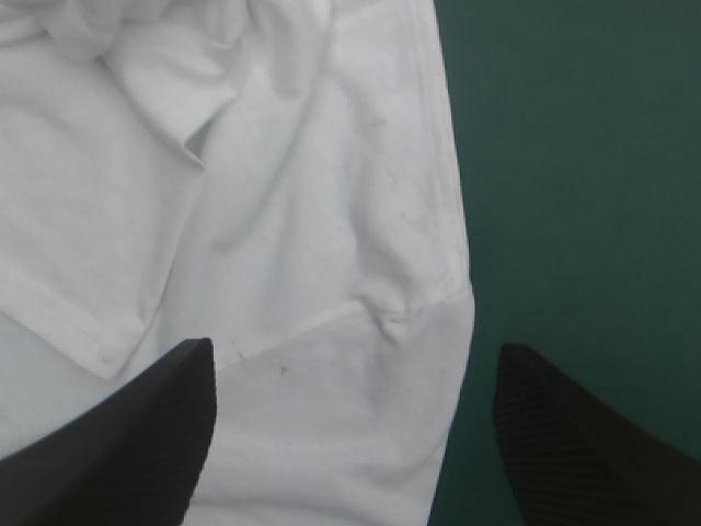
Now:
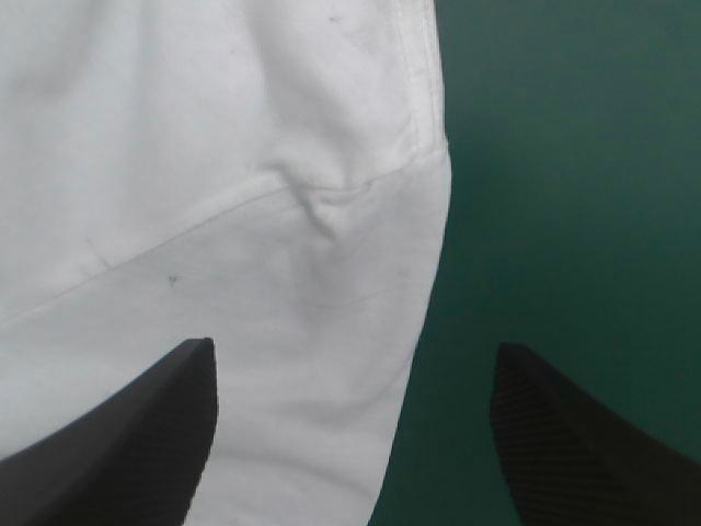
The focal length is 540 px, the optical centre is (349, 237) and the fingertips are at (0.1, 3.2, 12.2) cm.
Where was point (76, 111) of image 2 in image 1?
[240, 262]
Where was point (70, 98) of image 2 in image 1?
[238, 254]
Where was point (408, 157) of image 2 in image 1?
[446, 294]
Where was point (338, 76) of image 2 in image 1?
[403, 245]
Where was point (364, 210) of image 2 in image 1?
[417, 327]
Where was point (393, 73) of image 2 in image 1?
[437, 245]
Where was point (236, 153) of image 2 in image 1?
[335, 289]
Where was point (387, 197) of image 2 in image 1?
[432, 319]
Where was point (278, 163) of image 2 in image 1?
[362, 296]
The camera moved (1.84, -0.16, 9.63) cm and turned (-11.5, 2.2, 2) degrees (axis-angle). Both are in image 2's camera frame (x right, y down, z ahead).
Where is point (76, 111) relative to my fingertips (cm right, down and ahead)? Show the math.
Match in image 1: (240, 262)
Lens distortion: small
Without the rotation = (240, 262) rotated by (11.5, -2.2, -2) degrees = (216, 157)
Parallax in x = 216 − 76 = 140 px
Pixels from centre = 216 − 349 = -133 px
Depth = (focal length × move right − pixels from centre × move ahead) / parallax = (540 × 1.84 − (-133) × 9.63) / 140 = (993.6 − (-1280.79)) / 140 = 2274.39 / 140 = 16.2 cm
Right of the camera = (x − centre x) × depth / focal length = (76 − 349) × 16.2 / 540 = -8.2 cm
Down from the camera = (y − centre y) × depth / focal length = (111 − 237) × 16.2 / 540 = -3.8 cm
Offset = (right, down, depth) − fingertips = (-8.2, -3.8, 16.2) − (0.1, 3.2, 12.2) = (-8.3, -7.0, 4.0) cm
Between the fingers? no
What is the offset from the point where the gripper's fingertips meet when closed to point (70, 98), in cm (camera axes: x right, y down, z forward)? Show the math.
Match in image 1: (238, 254)
Lens distortion: small
Without the rotation = (238, 254) rotated by (11.5, -2.2, -2) degrees = (213, 149)
Parallax in x = 213 − 70 = 143 px
Pixels from centre = 213 − 349 = -136 px
Depth = (focal length × move right − pixels from centre × move ahead) / parallax = (540 × 1.84 − (-136) × 9.63) / 143 = (993.6 − (-1309.68)) / 143 = 2303.28 / 143 = 16.1 cm
Right of the camera = (x − centre x) × depth / focal length = (70 − 349) × 16.1 / 540 = -8.3 cm
Down from the camera = (y − centre y) × depth / focal length = (98 − 237) × 16.1 / 540 = -4.1 cm
Offset = (right, down, depth) − fingertips = (-8.3, -4.1, 16.1) − (0.1, 3.2, 12.2) = (-8.4, -7.3, 3.9) cm
Between the fingers? no
